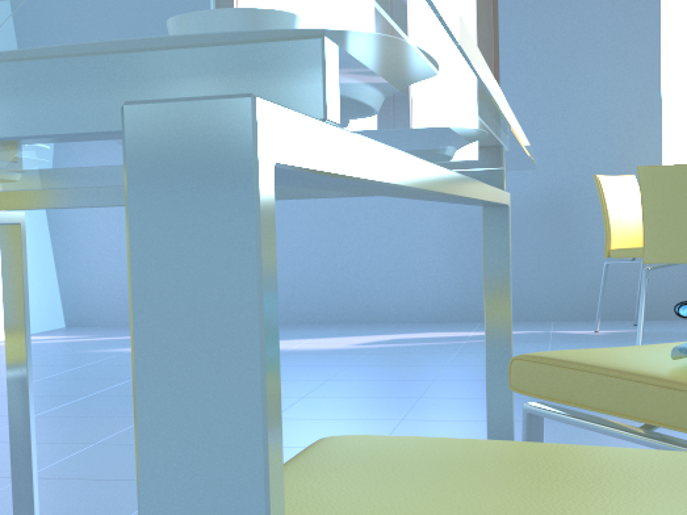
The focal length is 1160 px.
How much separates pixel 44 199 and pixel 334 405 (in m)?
2.04

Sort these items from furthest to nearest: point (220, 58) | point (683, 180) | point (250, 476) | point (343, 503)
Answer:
1. point (683, 180)
2. point (343, 503)
3. point (220, 58)
4. point (250, 476)

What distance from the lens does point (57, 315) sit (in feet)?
20.6

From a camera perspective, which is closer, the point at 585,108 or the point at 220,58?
the point at 220,58

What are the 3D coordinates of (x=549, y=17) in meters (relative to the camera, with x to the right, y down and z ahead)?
(1.00, -1.17, 5.82)

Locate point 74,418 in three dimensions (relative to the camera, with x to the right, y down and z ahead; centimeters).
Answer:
(-76, 45, 323)

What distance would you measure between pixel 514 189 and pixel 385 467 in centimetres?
528

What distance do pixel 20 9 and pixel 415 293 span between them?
5734mm

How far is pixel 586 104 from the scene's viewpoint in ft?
19.0

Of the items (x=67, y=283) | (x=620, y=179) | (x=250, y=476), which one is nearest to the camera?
(x=250, y=476)

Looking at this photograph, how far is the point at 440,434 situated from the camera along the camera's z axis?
287 centimetres

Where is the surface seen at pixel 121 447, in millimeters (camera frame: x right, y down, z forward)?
(-537, 460, 2776)

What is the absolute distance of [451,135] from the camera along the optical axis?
767mm

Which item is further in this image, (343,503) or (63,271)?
(63,271)

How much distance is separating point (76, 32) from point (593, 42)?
5.71 m

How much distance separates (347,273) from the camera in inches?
238

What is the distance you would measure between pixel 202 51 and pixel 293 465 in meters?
0.40

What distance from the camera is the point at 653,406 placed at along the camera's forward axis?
1062 mm

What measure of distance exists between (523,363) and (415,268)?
4756 millimetres

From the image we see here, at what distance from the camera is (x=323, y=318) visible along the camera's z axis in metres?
6.08

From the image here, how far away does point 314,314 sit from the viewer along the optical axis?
6093mm

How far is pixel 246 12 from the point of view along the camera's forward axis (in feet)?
0.97

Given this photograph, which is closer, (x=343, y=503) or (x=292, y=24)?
(x=292, y=24)
